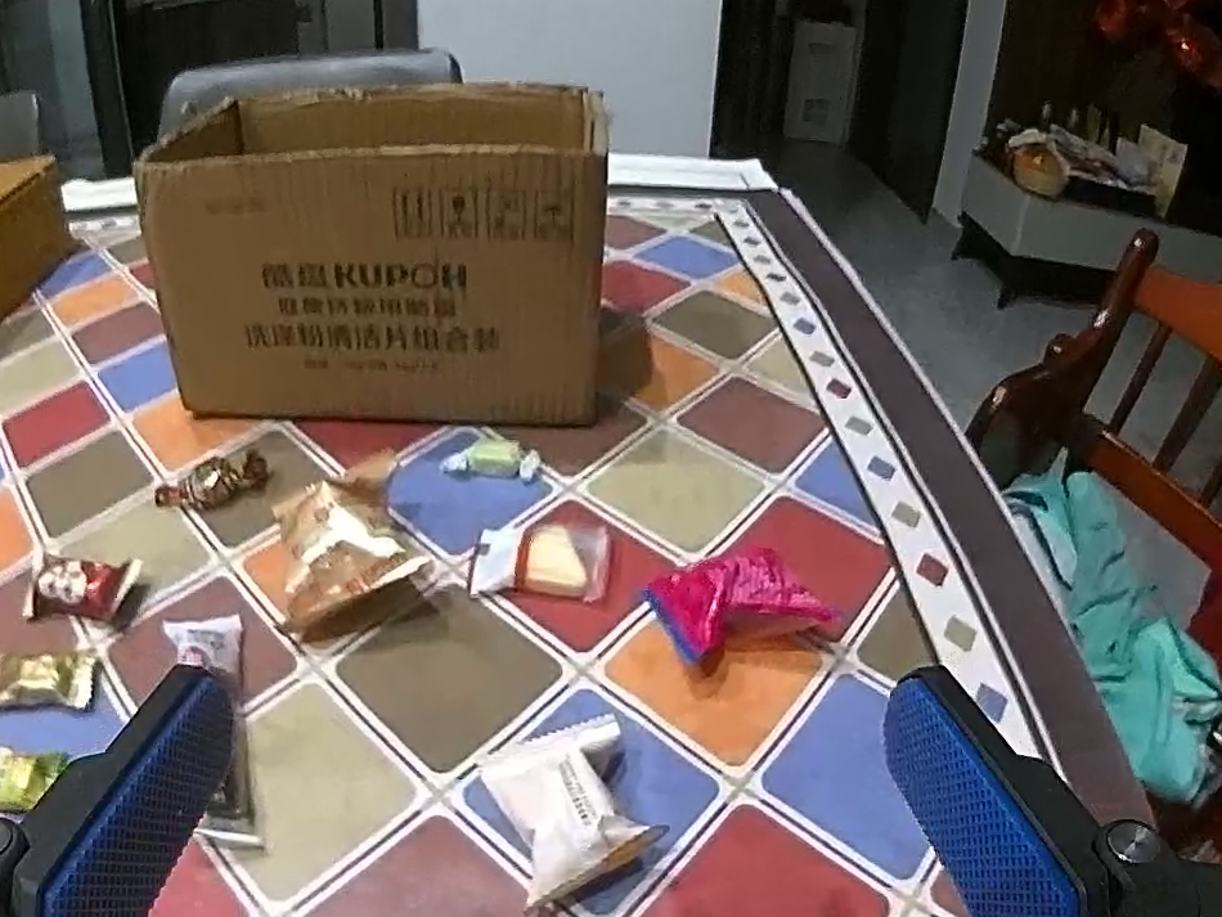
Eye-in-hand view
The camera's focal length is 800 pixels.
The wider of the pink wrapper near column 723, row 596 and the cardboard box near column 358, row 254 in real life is the cardboard box.
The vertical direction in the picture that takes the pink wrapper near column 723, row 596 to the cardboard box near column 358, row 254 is up.
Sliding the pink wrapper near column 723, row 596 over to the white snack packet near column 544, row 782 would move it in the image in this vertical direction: down.
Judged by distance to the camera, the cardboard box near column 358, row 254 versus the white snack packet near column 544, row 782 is farther.
